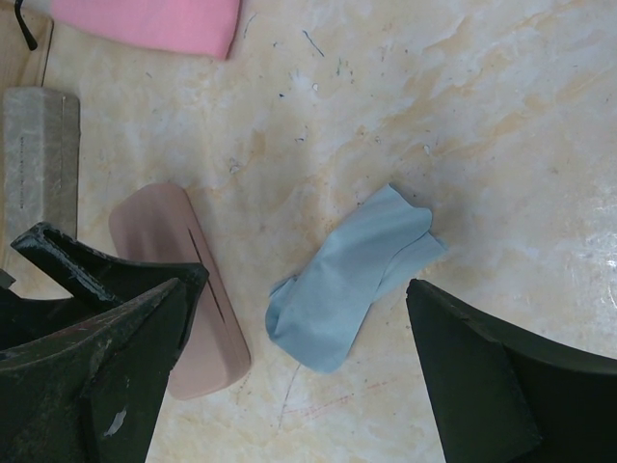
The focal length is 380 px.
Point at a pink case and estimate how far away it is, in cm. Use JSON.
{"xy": [155, 227], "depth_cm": 28.3}
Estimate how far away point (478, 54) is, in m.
0.203
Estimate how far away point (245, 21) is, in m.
0.267
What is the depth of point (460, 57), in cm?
20.7
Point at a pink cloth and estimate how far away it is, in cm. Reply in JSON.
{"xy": [185, 26], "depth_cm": 26.8}
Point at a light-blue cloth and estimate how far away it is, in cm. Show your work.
Location: (384, 243)
Edge pixels: (285, 350), (415, 208)
Span in pixels = sqrt((415 - 285)^2 + (350 - 208)^2) = 193 px
Real span: about 12.1 cm
Distance from the camera = focal length * real span / span in pixels = 380 * 12.1 / 193 = 23.8 cm
